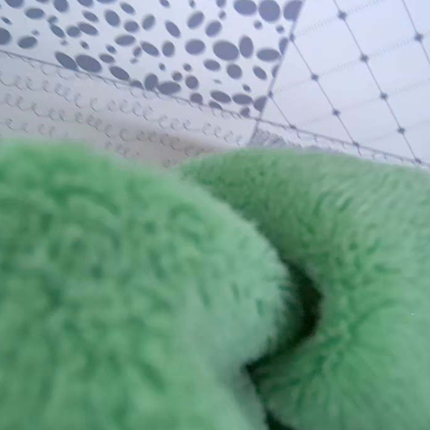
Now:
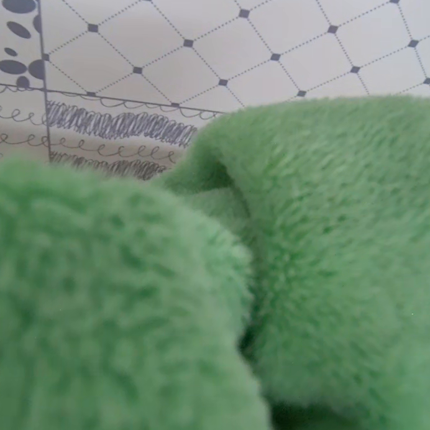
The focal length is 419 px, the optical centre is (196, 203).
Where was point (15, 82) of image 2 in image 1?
[239, 111]
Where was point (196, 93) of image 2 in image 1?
[377, 137]
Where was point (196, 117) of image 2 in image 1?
[368, 156]
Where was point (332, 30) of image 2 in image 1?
out of view
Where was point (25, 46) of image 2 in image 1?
[259, 85]
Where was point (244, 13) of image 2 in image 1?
out of view
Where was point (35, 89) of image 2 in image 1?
[251, 118]
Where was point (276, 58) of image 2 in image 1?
out of view
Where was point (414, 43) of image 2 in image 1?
out of view
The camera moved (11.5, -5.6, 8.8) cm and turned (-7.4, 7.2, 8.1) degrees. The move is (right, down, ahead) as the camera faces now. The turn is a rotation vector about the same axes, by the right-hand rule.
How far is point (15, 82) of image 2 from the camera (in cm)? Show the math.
Same point in image 1: (239, 111)
Lens distortion: small, but non-square pixels can throw off triangulation
Depth ~ 32.6 cm
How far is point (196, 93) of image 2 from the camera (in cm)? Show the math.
Same point in image 1: (377, 137)
Lens distortion: small, but non-square pixels can throw off triangulation
Depth ~ 34.8 cm
